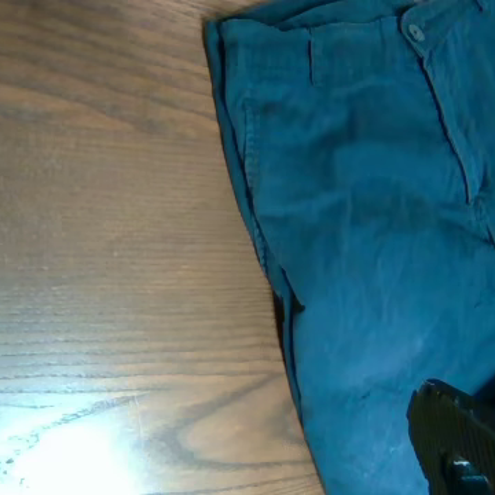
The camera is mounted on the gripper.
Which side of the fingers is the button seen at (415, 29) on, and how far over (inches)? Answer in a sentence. The lateral shift required before the jaws line up with the button seen at (415, 29) is 7.3 inches to the right.
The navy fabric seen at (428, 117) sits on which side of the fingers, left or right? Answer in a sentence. The navy fabric seen at (428, 117) lies to the gripper's right.
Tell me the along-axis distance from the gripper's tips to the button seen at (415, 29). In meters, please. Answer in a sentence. Along where the gripper points, the separation between its tips and the button seen at (415, 29) is 0.352 meters.
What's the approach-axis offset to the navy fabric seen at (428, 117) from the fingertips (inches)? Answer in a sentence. The fingertips would draw even with the navy fabric seen at (428, 117) after a forward move of 12.9 inches.
